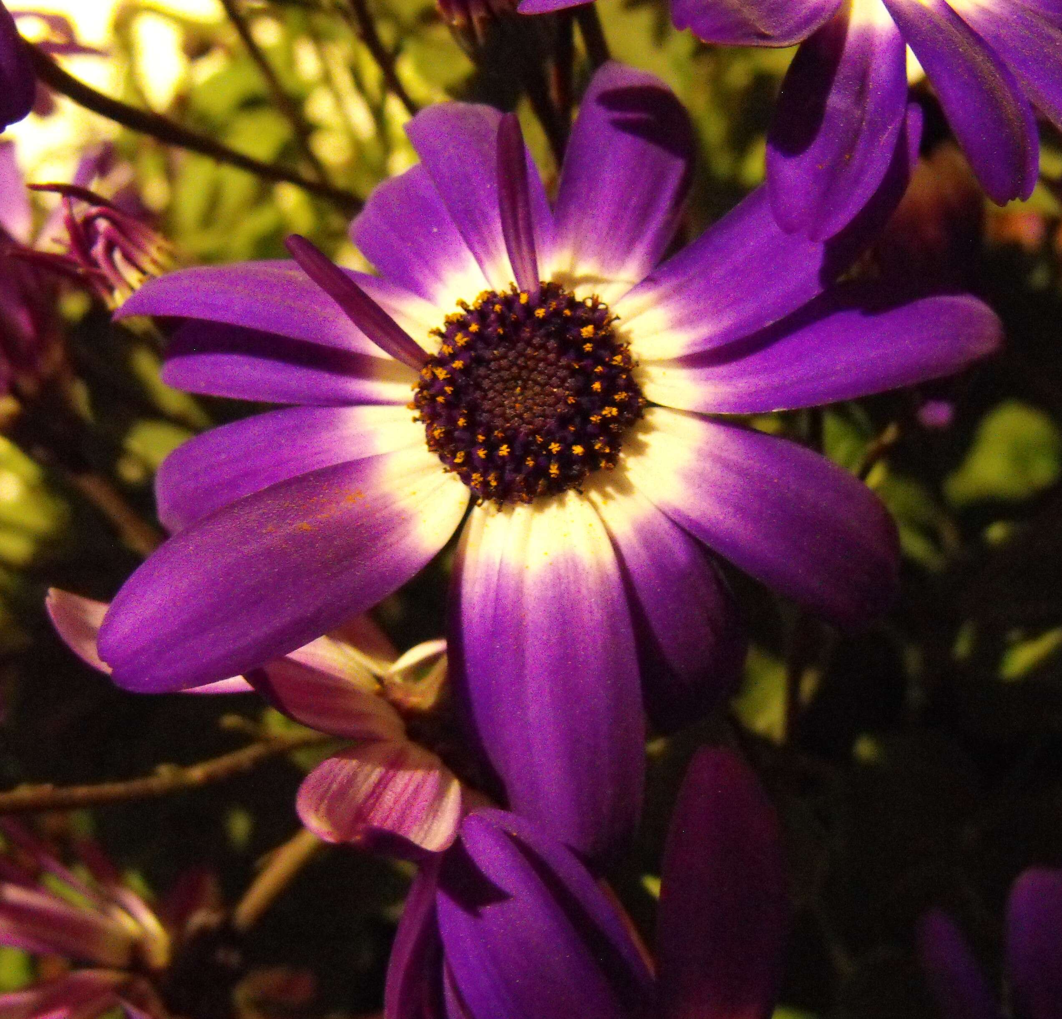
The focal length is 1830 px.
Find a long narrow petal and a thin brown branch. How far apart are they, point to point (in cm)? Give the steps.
Long narrow petal: pixel (278, 571), depth ≈ 9.8 cm
Thin brown branch: pixel (176, 132), depth ≈ 12.0 cm
Difference in the image plane ≈ 3.0 cm
Depth difference = 12.0 - 9.8 = 2.2 cm
Straight-line distance = √(difference in the image plane² + depth difference²) = √(3.0² + 2.2²) = 3.7 cm
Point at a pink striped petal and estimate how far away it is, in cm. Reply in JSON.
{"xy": [381, 796], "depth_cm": 9.8}
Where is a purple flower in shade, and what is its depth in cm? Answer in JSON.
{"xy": [533, 439], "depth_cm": 10.9}
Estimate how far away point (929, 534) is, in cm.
15.3
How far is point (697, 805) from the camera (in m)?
0.094
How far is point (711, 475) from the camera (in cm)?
10.3
